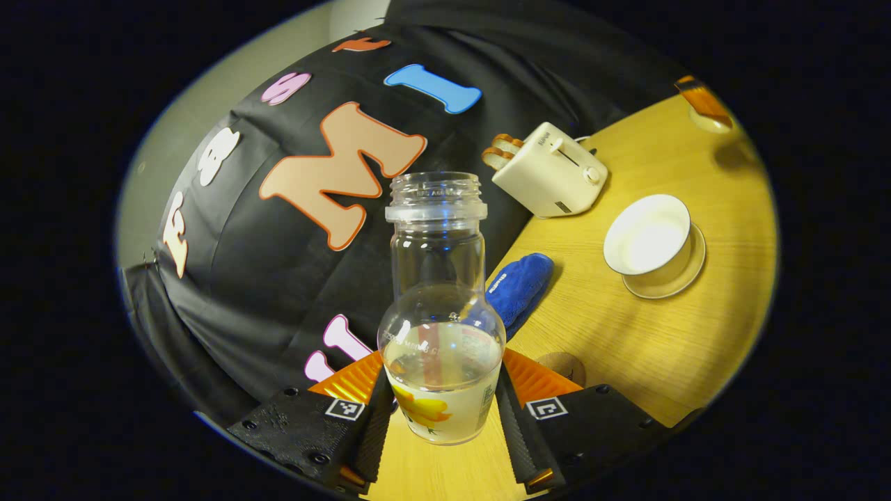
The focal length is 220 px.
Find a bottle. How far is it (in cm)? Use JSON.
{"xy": [440, 331], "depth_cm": 7.9}
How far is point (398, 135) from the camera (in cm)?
47.8
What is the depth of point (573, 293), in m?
0.225
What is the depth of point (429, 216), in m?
0.072
